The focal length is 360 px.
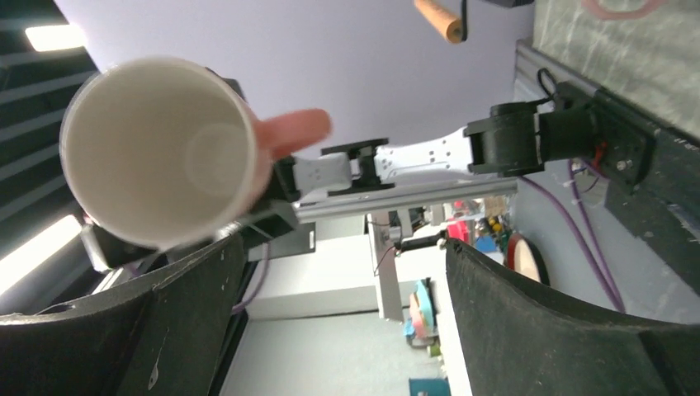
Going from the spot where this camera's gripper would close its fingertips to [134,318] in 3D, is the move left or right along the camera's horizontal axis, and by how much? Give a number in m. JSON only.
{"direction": "left", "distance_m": 0.042}

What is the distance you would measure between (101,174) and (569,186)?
57.0cm

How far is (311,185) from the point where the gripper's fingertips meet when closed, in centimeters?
38.2

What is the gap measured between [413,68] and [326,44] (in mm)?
175

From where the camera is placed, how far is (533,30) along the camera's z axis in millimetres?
592

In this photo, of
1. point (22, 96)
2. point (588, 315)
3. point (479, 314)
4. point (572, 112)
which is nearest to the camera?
point (588, 315)

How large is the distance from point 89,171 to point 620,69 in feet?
1.588

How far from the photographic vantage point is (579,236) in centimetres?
52.3

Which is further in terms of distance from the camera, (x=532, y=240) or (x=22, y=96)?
(x=22, y=96)

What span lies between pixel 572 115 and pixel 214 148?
1.321 feet

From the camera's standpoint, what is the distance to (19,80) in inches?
84.81

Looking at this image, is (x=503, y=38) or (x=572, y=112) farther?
(x=503, y=38)

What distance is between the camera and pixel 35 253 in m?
2.030

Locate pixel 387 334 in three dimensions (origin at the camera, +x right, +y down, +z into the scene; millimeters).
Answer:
(284, 1264, 3271)

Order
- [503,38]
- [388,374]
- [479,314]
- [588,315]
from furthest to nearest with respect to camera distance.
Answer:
[388,374] > [503,38] > [479,314] > [588,315]

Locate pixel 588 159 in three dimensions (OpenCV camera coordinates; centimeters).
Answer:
(29.3, -4.6, 44.9)

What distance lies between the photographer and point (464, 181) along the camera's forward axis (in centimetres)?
82.2

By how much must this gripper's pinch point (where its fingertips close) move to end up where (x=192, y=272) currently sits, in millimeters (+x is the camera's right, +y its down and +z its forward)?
(-41, 3, -48)

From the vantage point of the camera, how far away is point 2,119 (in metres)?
2.046

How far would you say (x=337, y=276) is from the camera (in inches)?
140.78

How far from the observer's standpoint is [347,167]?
0.602m

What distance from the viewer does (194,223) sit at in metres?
0.197

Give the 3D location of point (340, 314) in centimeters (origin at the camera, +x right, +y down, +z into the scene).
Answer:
(-15.9, 117.9, 356.4)

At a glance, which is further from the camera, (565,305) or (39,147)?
(39,147)

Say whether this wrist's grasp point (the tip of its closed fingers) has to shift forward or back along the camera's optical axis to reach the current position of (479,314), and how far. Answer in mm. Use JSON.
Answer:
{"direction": "back", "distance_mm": 44}

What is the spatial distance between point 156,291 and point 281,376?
11.527ft

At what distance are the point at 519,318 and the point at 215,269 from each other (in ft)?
0.300
